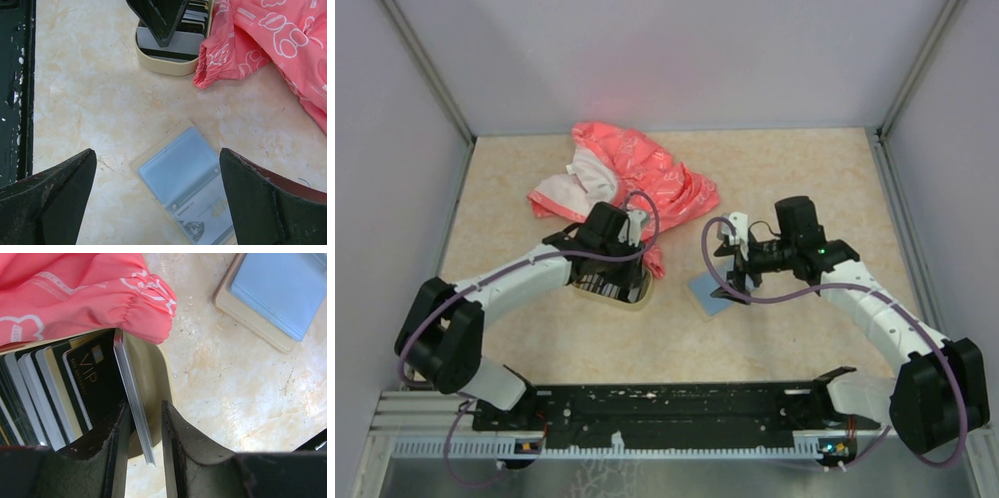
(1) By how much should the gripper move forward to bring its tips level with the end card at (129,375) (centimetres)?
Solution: 1.1 cm
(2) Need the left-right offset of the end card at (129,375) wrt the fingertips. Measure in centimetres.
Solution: 1.0 cm left
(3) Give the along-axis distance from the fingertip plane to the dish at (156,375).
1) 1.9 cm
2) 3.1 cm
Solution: 2
